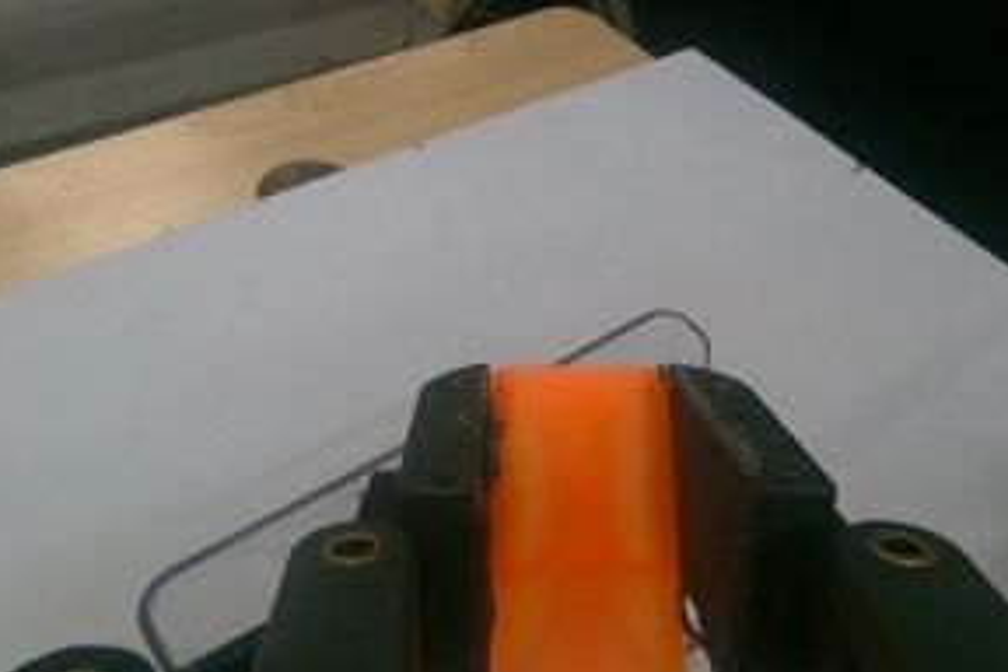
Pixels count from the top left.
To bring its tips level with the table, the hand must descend fourteen centimetres.
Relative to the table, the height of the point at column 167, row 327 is zero centimetres.
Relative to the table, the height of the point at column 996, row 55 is three centimetres.
